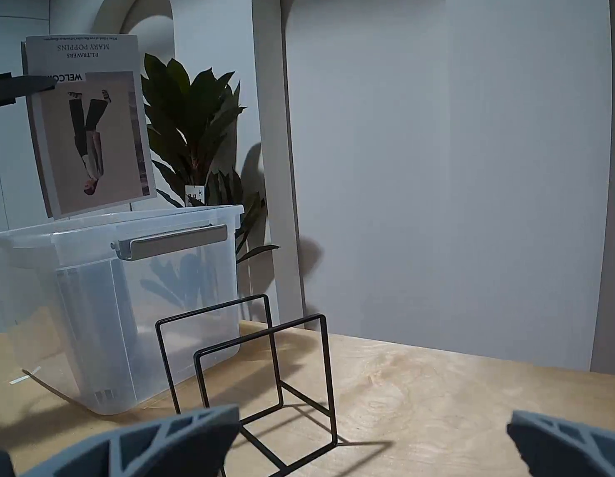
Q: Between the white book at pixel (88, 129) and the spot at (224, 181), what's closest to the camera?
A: white book at pixel (88, 129)
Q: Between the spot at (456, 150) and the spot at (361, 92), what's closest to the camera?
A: spot at (456, 150)
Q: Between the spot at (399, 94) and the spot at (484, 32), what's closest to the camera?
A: spot at (484, 32)
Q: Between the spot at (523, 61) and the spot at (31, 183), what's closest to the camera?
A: spot at (523, 61)
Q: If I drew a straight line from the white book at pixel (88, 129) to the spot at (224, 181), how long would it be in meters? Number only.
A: 1.13
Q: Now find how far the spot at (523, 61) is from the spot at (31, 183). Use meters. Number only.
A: 2.75
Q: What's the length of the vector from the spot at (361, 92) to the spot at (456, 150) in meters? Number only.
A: 0.55
